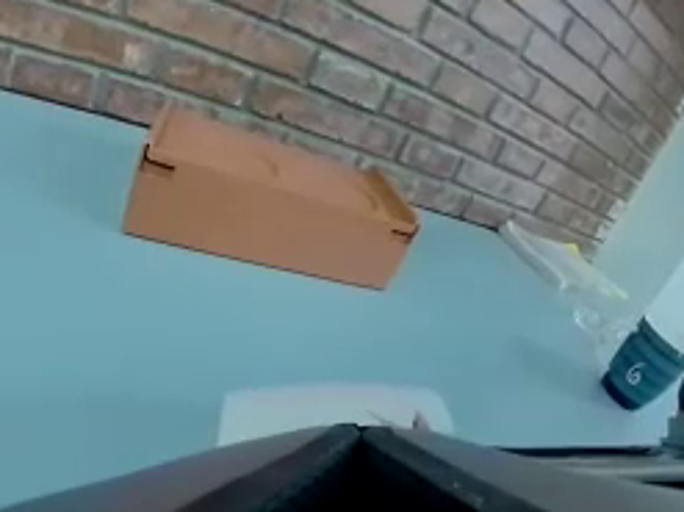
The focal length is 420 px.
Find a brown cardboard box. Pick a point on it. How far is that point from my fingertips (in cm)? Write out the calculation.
Where the fingertips would meet: pixel (373, 419), depth ≈ 11.0 cm
Brown cardboard box: pixel (220, 189), depth ≈ 30.0 cm
Forward = object depth - fingertip depth = 30.0 - 11.0 = 19.0 cm
Right of the fingertips ≈ -10.0 cm
Down from the fingertips ≈ -8.2 cm
Distance = √(forward² + right² + down²) = √(19.0² + (-10.0)² + (-8.2)²) = 23.0 cm
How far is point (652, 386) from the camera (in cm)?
37.0
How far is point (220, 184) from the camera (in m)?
0.30
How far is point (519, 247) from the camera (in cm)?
71.6
